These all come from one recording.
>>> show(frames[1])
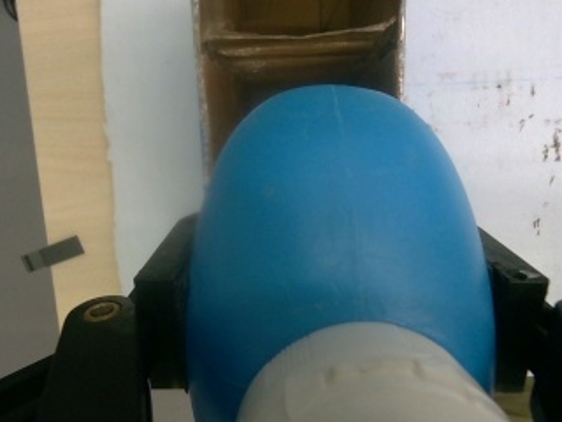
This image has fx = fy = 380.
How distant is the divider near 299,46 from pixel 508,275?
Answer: 177 millimetres
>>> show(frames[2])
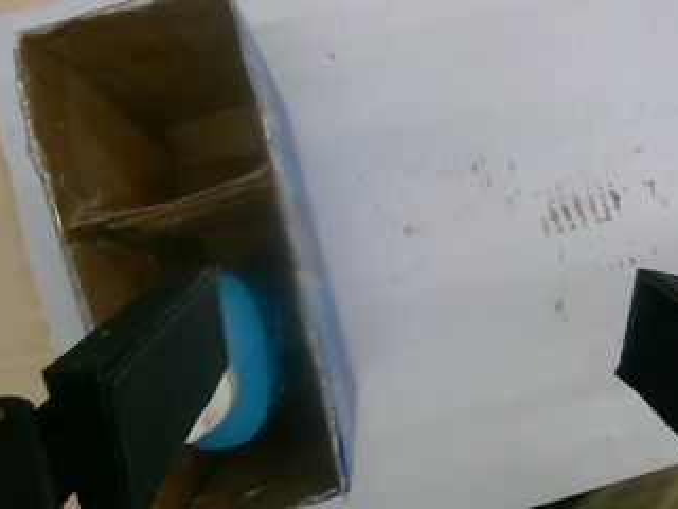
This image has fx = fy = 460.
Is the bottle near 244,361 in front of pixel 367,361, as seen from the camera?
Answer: Yes
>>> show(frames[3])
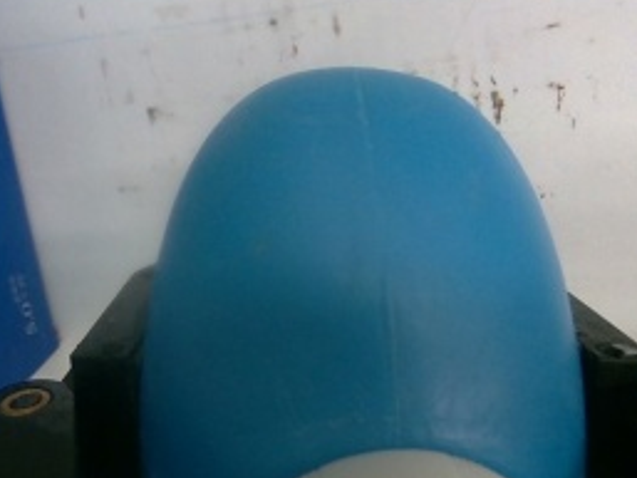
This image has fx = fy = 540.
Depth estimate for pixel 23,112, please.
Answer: 266 millimetres
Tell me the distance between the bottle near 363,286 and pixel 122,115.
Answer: 239 millimetres
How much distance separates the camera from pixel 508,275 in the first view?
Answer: 79 millimetres
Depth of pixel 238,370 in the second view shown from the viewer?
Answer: 211 millimetres
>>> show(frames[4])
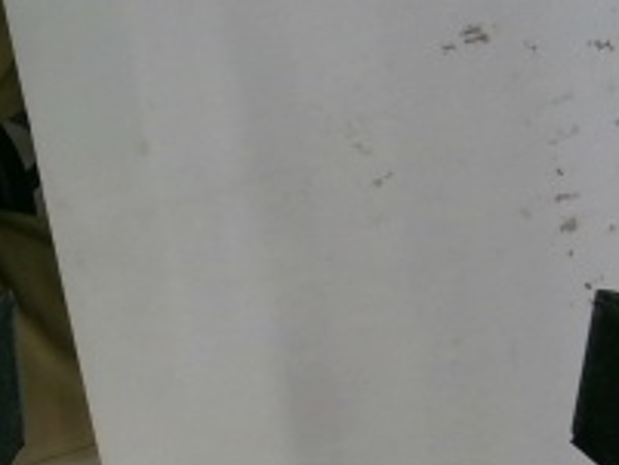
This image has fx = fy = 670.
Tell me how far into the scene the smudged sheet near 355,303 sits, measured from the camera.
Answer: 245 millimetres
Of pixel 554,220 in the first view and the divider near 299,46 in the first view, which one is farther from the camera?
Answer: Pixel 554,220 in the first view
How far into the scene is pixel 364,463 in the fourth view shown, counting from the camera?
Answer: 245 millimetres
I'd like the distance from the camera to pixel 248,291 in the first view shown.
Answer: 70 millimetres
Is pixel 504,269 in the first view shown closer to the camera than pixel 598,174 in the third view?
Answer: Yes
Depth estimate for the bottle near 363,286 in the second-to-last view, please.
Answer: 70 millimetres
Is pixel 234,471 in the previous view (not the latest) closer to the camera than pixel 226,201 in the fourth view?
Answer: Yes
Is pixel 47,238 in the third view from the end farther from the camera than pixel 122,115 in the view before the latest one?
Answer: Yes
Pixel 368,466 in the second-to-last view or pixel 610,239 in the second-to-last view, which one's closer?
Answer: Pixel 368,466 in the second-to-last view
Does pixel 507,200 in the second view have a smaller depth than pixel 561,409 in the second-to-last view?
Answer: No
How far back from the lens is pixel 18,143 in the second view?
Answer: 396 millimetres
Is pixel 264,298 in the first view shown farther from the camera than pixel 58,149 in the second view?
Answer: No
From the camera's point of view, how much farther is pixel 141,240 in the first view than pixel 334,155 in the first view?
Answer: 312 millimetres
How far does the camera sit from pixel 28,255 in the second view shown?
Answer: 402 millimetres
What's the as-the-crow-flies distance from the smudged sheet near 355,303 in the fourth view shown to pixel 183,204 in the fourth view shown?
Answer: 72 millimetres
